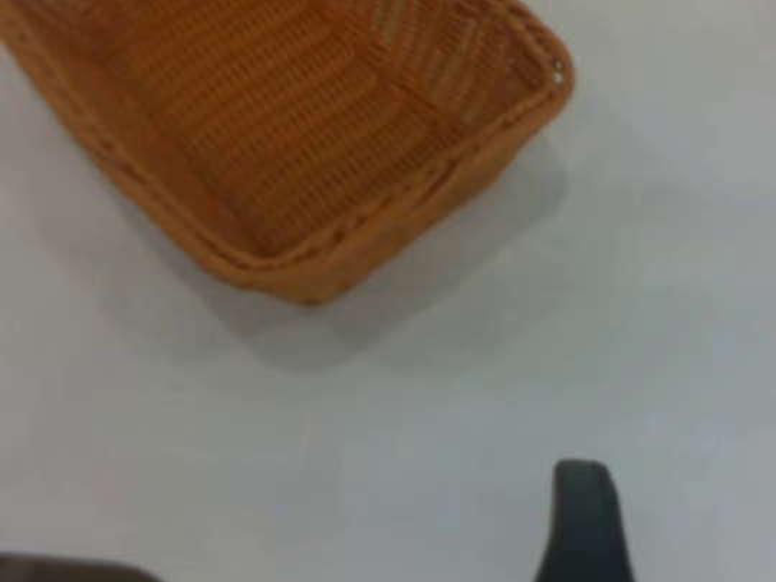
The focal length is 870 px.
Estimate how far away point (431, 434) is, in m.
0.429
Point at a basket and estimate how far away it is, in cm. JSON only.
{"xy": [298, 109], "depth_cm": 49.9}
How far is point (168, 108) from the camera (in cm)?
49.7
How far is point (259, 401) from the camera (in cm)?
43.4
